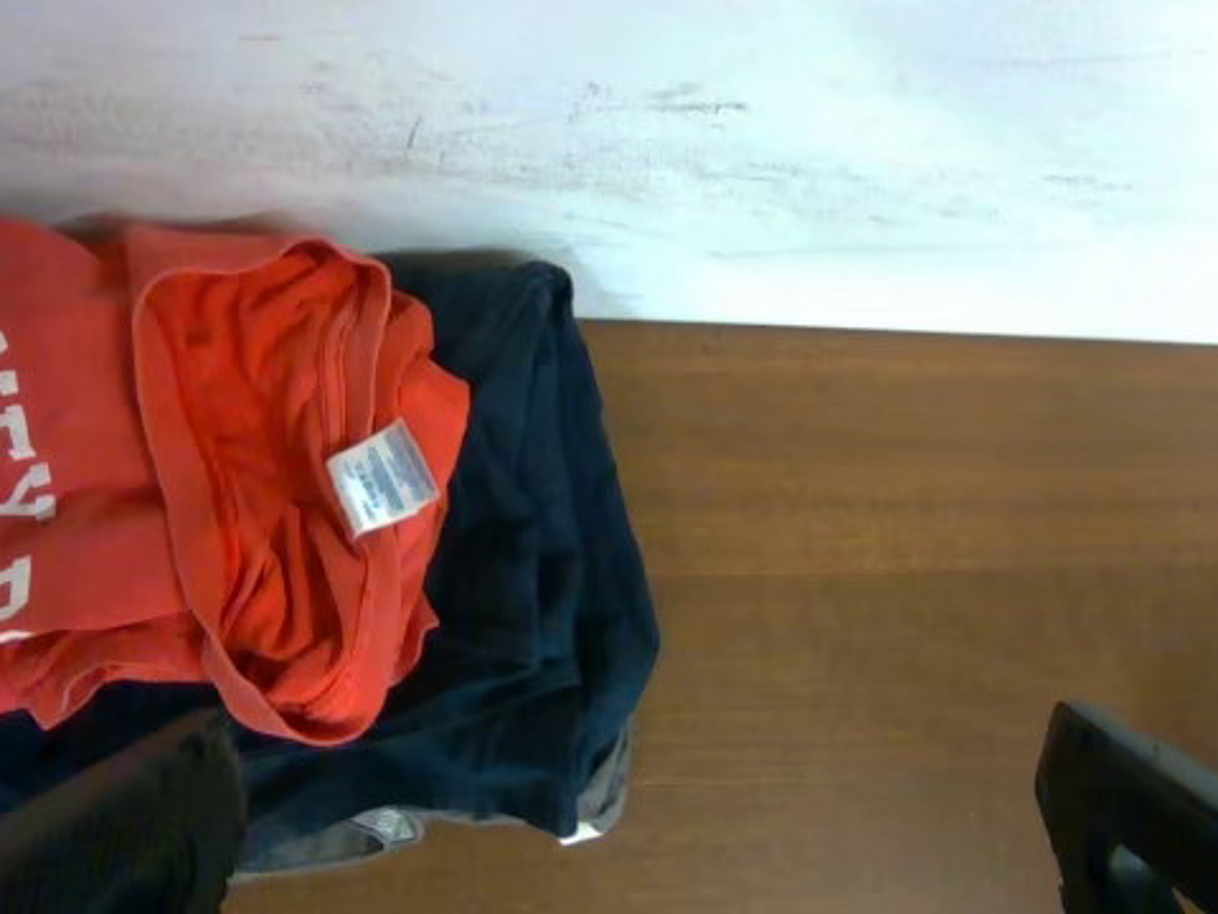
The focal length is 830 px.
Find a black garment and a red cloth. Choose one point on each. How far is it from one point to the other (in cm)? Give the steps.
Black garment: at (496, 732), depth: about 31.8 cm
Red cloth: at (140, 377), depth: about 29.6 cm
Difference across the image: about 18.4 cm
Depth difference = 31.8 - 29.6 = 2.2 cm
Distance = sqrt(difference across the image^2 + depth difference^2) = sqrt(18.4^2 + 2.2^2) = 18.5 cm
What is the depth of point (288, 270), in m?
0.332
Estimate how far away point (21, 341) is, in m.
0.299
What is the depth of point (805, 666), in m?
0.426
